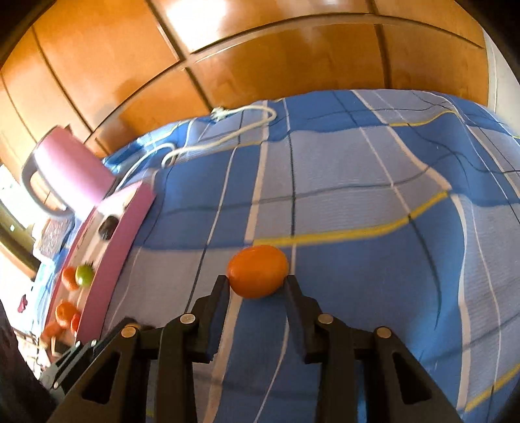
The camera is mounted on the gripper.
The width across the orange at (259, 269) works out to 3.8 cm.
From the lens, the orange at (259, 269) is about 11.5 cm away.
